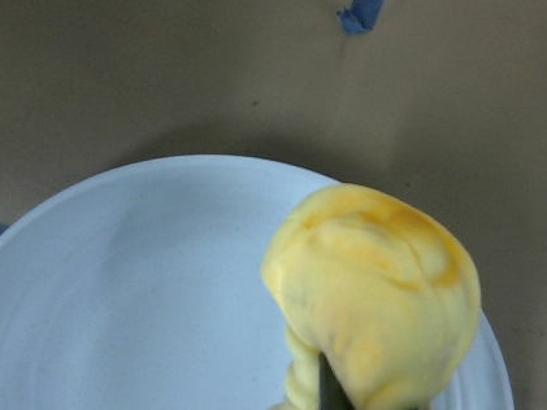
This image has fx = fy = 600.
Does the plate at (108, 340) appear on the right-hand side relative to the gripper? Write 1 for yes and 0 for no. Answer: 0
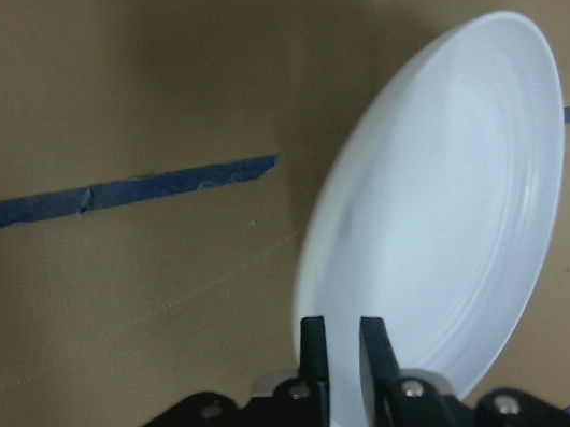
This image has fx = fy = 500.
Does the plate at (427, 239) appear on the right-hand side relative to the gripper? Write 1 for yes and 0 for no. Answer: 1
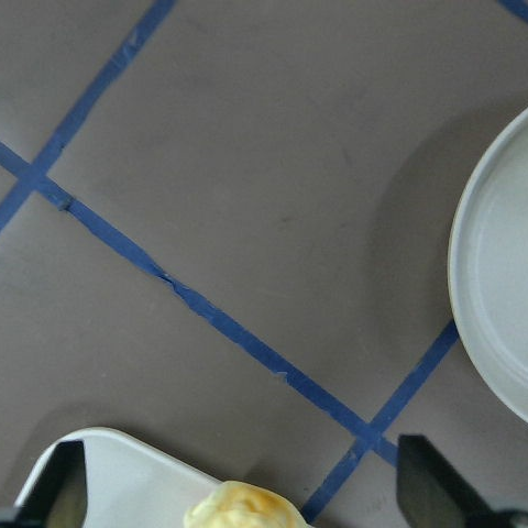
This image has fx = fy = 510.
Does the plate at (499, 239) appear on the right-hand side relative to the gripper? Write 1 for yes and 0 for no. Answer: 1
